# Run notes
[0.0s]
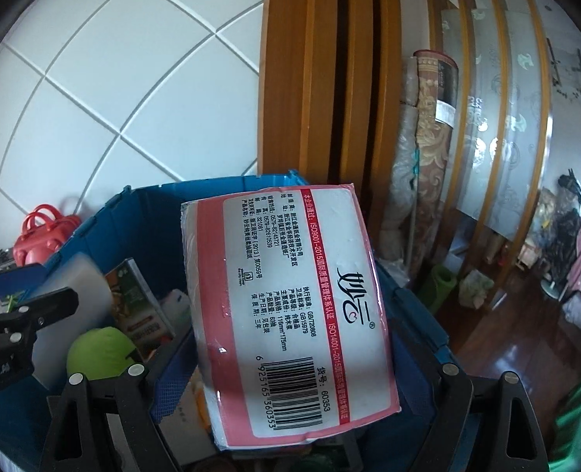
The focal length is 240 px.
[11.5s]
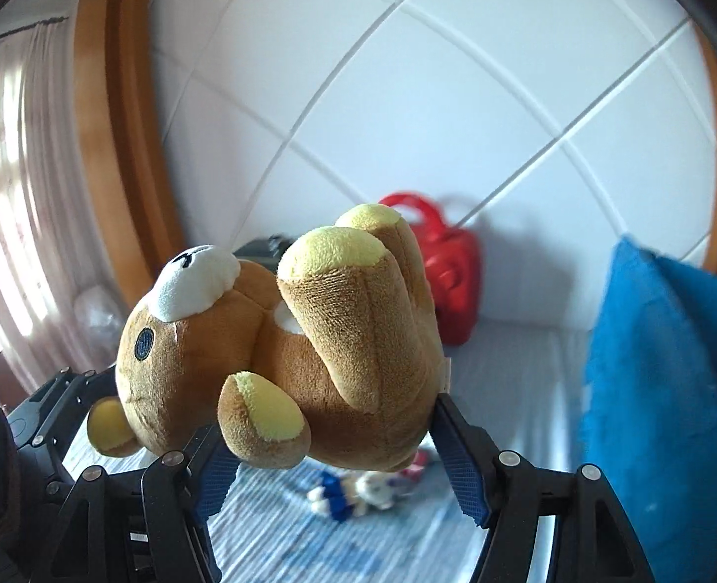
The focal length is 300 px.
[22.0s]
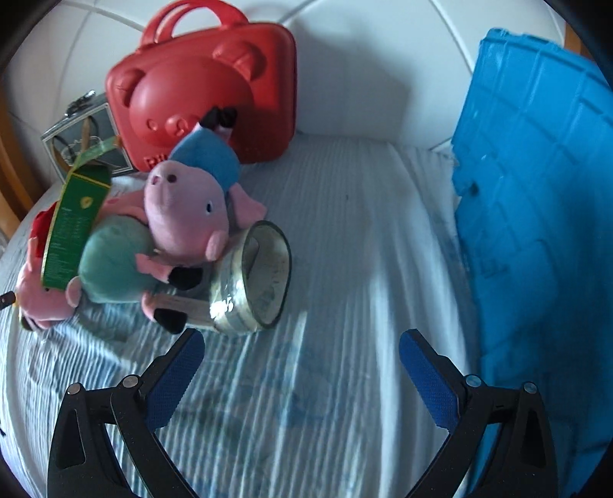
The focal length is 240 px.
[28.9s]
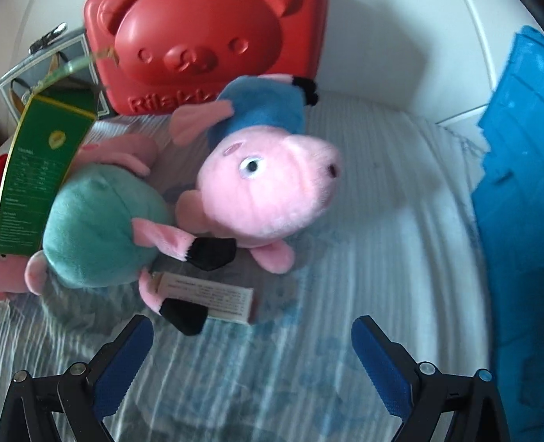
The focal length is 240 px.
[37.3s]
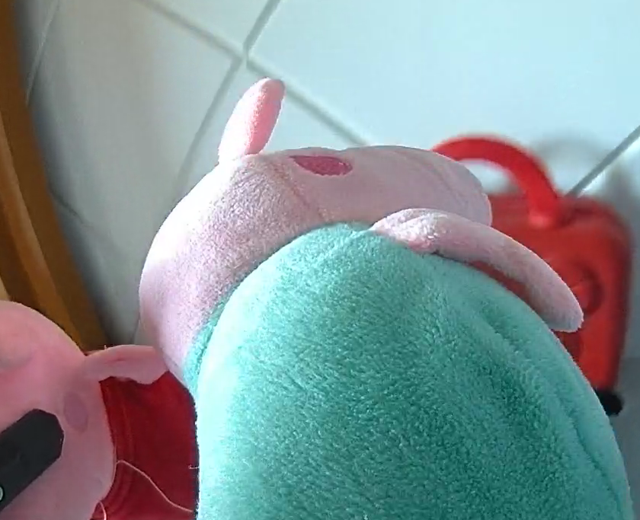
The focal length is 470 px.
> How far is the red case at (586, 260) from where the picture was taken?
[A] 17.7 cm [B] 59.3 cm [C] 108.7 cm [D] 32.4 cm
D
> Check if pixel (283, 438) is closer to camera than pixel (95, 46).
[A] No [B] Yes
B
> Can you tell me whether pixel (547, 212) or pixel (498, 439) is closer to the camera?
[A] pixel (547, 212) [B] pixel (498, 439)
B
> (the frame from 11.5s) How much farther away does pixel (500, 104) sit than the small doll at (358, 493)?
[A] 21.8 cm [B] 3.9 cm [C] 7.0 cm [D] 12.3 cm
D
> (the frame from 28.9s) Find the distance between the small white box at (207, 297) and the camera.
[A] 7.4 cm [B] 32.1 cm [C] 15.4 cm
C
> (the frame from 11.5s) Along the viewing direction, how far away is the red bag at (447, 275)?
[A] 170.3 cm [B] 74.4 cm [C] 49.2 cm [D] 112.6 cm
C
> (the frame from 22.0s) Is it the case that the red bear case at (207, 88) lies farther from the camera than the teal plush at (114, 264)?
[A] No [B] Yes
B
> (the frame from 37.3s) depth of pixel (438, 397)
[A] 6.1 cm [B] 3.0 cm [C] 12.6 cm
A
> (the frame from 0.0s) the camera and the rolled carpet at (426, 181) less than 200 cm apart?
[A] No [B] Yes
B
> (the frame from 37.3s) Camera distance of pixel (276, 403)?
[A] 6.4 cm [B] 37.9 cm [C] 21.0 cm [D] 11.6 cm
A
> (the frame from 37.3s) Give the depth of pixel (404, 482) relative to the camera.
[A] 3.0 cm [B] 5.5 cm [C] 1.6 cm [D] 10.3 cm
B
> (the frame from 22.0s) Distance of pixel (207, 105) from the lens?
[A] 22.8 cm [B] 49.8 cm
A
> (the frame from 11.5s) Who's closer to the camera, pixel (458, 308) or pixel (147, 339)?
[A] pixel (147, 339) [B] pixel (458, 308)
A
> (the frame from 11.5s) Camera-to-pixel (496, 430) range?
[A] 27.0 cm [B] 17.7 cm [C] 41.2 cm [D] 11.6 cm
C
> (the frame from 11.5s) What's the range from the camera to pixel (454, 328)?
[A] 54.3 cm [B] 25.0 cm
A
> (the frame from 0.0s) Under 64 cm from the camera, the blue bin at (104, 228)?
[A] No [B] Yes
B
